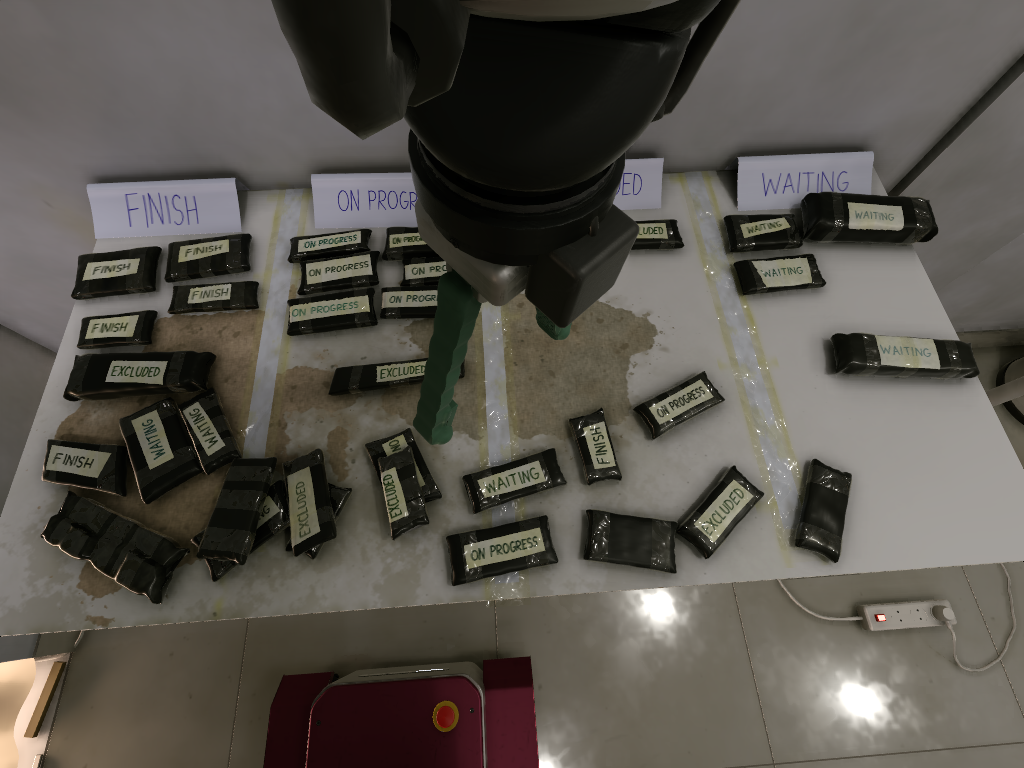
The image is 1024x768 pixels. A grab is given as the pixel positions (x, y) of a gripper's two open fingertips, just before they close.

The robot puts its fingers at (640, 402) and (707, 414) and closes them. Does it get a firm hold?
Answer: No

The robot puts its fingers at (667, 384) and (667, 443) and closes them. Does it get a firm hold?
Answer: Yes

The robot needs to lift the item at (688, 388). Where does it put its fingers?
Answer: [[662, 386], [692, 429]]

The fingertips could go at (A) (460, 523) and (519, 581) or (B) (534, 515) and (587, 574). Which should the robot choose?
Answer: A

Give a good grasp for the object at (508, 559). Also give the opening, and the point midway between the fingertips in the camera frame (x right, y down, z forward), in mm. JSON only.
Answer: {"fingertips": [[494, 517], [507, 584]], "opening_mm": 71, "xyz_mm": [-12, 183, 520]}

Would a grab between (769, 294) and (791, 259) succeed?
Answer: No

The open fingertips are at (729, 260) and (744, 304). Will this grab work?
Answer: No

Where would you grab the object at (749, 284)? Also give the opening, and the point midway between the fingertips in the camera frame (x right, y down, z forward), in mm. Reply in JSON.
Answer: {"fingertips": [[770, 255], [790, 298]], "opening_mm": 75, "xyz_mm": [380, -152, 667]}

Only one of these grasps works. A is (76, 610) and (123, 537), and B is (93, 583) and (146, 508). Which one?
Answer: B

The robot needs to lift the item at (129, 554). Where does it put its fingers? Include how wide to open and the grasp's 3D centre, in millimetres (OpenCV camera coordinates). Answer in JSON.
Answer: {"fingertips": [[93, 578], [144, 511]], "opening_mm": 77, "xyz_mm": [-430, 176, 516]}

